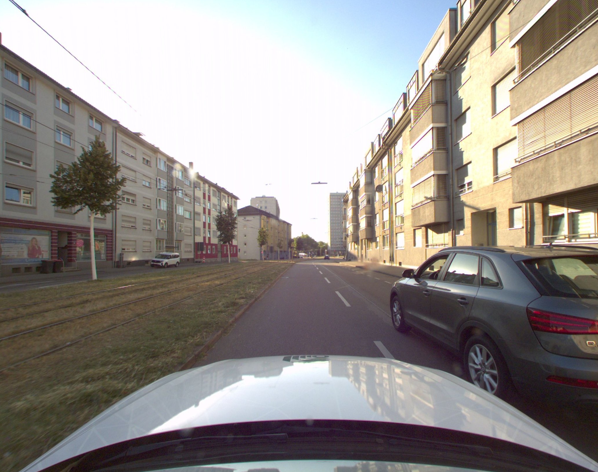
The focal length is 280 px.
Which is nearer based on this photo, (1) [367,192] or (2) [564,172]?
(2) [564,172]

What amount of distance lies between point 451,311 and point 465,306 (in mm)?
295

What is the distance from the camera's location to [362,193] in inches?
1464

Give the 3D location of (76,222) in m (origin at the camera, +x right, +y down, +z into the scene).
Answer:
(-20.06, -1.12, 25.73)

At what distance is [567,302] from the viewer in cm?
199

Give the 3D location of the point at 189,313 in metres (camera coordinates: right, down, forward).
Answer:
(-2.64, 1.86, 6.78)

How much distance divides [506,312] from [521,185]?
942 cm

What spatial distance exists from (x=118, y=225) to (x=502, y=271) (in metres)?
35.9

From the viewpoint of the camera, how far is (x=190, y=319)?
241 inches

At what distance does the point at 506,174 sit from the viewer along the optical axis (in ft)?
38.0

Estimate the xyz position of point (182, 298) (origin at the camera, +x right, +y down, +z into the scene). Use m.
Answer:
(-3.89, 2.08, 9.41)

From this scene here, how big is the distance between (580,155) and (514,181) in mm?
2425

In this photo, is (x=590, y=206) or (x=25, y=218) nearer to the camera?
(x=590, y=206)

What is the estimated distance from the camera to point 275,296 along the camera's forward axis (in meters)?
9.89

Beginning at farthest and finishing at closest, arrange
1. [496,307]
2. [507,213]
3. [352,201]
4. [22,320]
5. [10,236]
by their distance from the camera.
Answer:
[352,201]
[10,236]
[507,213]
[22,320]
[496,307]

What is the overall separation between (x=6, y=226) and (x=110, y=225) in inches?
397

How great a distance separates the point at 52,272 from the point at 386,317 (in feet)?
89.9

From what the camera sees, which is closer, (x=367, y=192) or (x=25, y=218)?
(x=25, y=218)

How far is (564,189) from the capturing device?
793 centimetres

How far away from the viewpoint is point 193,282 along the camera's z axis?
14.7 meters

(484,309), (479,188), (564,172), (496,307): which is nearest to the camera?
(496,307)

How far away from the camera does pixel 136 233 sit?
112 feet

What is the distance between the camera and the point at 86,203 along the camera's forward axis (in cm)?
1410
